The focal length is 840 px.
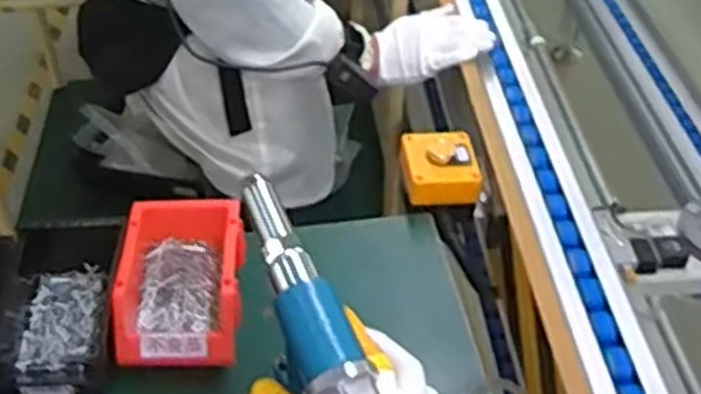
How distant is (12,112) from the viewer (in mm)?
2433

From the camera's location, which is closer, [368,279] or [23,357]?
[23,357]

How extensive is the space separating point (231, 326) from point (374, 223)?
0.798ft

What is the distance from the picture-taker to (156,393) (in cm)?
76.4

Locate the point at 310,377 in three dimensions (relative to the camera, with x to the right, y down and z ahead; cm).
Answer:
(-2.3, 10.1, 48.6)

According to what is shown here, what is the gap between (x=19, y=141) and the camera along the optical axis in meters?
2.45

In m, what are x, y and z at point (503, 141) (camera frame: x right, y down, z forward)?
(0.179, -0.068, 1.032)

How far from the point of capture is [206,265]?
82.7 cm

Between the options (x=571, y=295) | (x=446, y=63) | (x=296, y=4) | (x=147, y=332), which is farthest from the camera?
(x=446, y=63)

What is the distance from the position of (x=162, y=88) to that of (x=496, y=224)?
48.5 centimetres

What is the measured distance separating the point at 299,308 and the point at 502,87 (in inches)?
26.08

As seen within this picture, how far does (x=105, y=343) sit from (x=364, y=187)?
1.29 m

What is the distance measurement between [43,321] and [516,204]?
516mm

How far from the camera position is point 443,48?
44.17 inches

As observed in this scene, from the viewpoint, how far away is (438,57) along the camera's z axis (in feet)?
3.67

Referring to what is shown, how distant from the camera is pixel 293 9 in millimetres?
979

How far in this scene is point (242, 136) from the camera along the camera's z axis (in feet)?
3.76

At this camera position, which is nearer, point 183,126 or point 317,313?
point 317,313

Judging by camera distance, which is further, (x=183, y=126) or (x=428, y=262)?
(x=183, y=126)

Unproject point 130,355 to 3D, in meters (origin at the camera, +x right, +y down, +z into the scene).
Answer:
(-0.199, 0.143, 0.758)

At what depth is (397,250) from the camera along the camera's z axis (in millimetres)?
918

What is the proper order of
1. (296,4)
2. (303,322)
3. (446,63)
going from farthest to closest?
(446,63) → (296,4) → (303,322)

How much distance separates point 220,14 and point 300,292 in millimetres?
513
